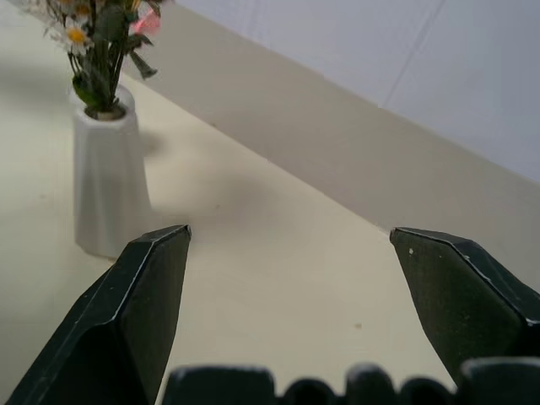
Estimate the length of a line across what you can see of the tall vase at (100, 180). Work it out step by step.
Physical size: about 5.6 cm
Endpoints: (74, 182), (145, 179)
Size in the image = sqrt((145 - 74)^2 + (182 - 179)^2) = 71 px
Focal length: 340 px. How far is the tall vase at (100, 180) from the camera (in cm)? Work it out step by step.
Distance from the camera = focal length * physical size / size in the image = 340 * 5.6 / 71 = 26.8 cm
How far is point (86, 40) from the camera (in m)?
0.226
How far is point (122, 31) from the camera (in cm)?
23.3
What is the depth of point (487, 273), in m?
0.066
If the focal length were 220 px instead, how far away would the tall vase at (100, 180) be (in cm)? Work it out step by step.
Distance from the camera = focal length * physical size / size in the image = 220 * 5.6 / 71 = 17.4 cm
